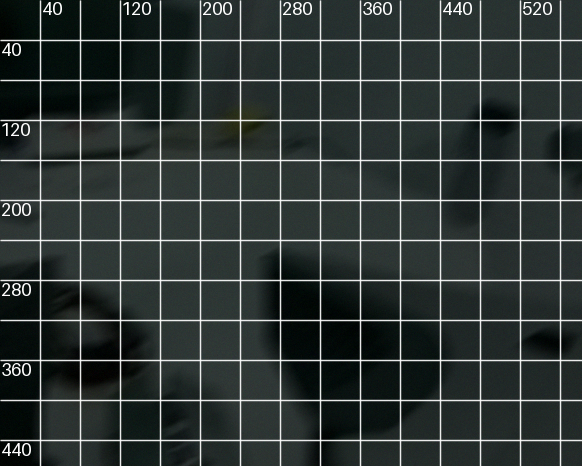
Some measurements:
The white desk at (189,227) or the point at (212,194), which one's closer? The white desk at (189,227), by the look of it.
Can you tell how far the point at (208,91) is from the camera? It's roughly 70.5 centimetres from the lens.
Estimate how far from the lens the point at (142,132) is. I'd say 38.4 centimetres.
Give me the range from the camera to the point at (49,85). Approximately 24.3 centimetres.
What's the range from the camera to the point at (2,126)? It's about 28.3 centimetres away.
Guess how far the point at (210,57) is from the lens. It's about 64.9 centimetres away.
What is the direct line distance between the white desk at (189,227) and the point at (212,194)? Estimated: 9.4 centimetres.
